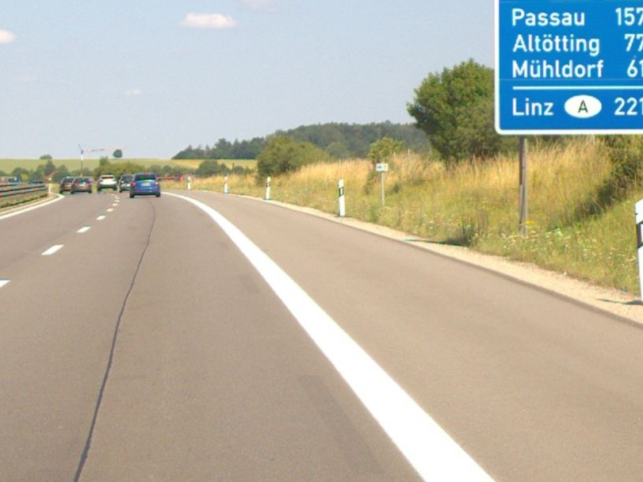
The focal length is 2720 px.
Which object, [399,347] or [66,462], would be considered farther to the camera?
[399,347]

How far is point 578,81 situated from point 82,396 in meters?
30.1

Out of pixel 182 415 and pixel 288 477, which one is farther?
pixel 182 415

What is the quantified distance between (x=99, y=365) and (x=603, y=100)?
27829 mm

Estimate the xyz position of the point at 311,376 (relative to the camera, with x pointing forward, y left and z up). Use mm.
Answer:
(18620, 66, -925)

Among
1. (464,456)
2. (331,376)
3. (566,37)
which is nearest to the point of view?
(464,456)

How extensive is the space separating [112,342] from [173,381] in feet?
13.0

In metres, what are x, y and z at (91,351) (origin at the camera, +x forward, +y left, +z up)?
(21.23, 1.80, -0.86)

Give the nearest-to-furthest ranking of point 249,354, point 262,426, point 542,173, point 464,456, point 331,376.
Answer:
point 464,456
point 262,426
point 331,376
point 249,354
point 542,173

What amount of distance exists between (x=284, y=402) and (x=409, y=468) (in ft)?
12.0

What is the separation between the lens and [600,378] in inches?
717

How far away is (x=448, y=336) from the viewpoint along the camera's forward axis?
73.7 feet

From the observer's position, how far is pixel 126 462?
44.9 feet

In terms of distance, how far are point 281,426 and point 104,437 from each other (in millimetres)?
1061

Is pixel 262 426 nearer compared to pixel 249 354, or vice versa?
pixel 262 426

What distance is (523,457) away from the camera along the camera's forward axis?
13.7m

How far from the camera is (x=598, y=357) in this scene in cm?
1995

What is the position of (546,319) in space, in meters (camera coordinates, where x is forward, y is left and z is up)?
(24.54, -2.02, -0.70)

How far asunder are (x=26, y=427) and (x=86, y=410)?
1.20m

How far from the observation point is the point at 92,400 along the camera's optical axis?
17012mm

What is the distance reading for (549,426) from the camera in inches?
598

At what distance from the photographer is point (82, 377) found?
1877cm

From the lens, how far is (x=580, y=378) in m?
18.3
